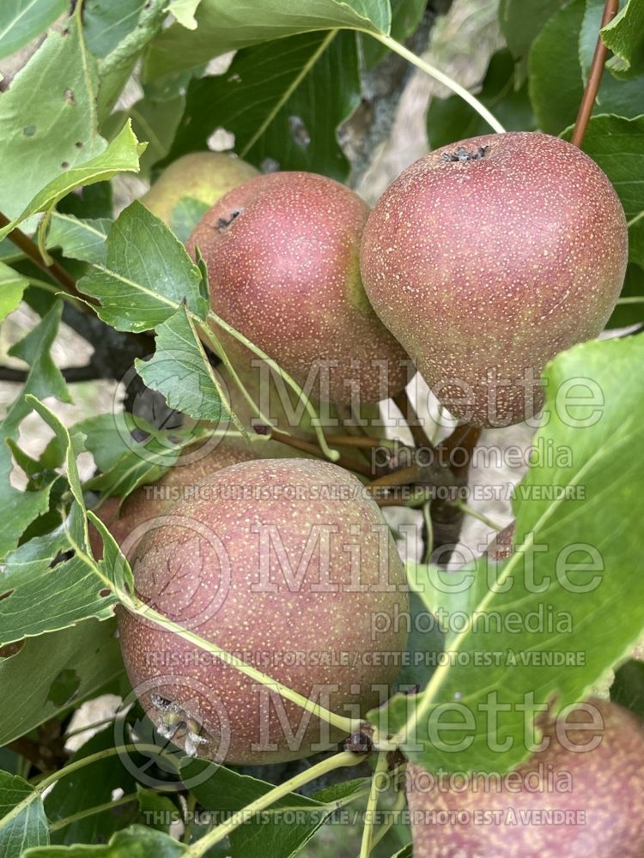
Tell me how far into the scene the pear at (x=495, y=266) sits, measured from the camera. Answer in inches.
11.5 inches from the camera.
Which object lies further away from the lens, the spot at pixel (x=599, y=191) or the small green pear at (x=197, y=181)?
The small green pear at (x=197, y=181), by depth.
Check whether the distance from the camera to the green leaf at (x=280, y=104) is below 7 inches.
no
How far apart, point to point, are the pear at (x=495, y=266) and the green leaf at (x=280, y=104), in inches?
Close to 5.9 inches.
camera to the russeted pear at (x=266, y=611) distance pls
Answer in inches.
The camera is 11.5 inches from the russeted pear at (x=266, y=611).
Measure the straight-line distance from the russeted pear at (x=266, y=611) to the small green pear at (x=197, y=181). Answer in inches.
Somewhere around 5.6 inches.
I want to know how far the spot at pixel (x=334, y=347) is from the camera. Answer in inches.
Maybe 13.1 inches.
